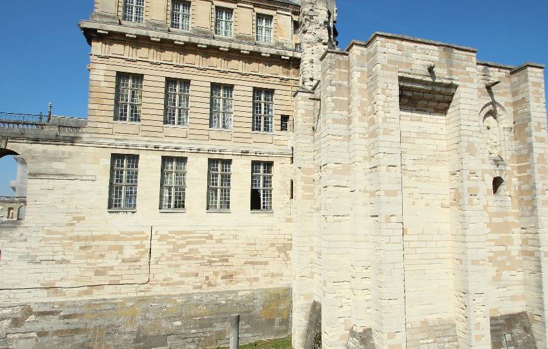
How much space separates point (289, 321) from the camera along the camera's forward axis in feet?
44.9

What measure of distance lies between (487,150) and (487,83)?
2.08 meters

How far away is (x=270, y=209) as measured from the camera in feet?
47.6

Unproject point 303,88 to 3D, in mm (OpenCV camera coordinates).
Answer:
(1266, -3598, 14236)

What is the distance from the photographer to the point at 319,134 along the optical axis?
37.9ft

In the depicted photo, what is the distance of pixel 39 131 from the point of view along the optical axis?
1301 centimetres

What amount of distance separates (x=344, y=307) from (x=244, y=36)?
11908 mm

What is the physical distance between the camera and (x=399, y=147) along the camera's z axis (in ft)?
29.4

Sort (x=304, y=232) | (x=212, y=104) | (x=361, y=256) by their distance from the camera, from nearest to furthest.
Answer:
(x=361, y=256) < (x=304, y=232) < (x=212, y=104)

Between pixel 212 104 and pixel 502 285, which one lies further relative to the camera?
pixel 212 104

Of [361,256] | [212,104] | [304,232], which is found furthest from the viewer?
[212,104]

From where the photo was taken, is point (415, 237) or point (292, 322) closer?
point (415, 237)

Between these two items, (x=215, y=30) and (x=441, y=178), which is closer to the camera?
(x=441, y=178)

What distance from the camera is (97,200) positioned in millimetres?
13173

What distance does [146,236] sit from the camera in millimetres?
13241

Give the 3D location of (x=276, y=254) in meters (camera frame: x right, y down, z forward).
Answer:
(0.16, 3.30, 14.08)

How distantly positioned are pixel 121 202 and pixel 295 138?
7.11 metres

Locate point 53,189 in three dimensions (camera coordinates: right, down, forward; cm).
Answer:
(-780, 55, 1292)

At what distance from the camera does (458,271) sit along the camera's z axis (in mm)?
9099

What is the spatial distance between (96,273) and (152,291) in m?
2.01

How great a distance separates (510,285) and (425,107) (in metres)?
5.94

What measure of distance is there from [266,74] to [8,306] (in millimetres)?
12663

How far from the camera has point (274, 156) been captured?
48.5 feet
